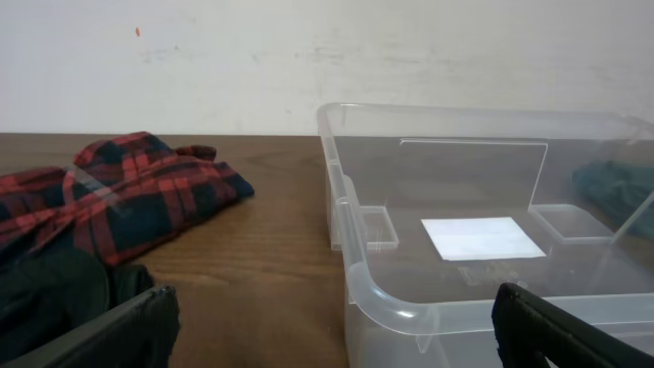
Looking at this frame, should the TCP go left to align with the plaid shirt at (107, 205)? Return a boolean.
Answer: true
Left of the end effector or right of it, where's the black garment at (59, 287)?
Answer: left
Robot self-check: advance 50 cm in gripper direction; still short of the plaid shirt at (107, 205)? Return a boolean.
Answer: false
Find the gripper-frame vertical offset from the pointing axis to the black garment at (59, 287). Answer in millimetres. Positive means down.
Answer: 102
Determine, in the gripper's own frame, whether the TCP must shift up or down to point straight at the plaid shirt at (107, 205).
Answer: down
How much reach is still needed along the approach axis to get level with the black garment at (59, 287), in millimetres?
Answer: 112
